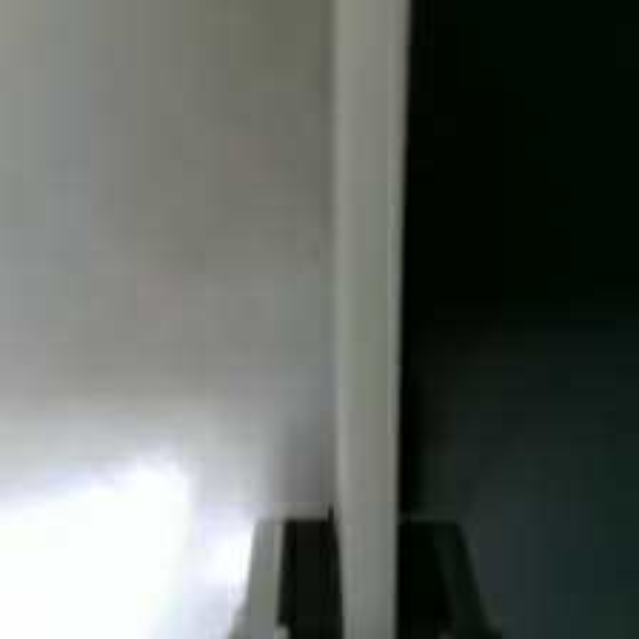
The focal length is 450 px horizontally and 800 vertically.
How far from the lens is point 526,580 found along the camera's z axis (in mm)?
102

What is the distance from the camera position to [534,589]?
0.10 metres

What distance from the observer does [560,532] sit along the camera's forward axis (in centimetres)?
10.0

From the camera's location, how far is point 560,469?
0.318 ft

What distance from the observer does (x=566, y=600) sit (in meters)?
0.10

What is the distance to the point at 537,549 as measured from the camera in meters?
0.10
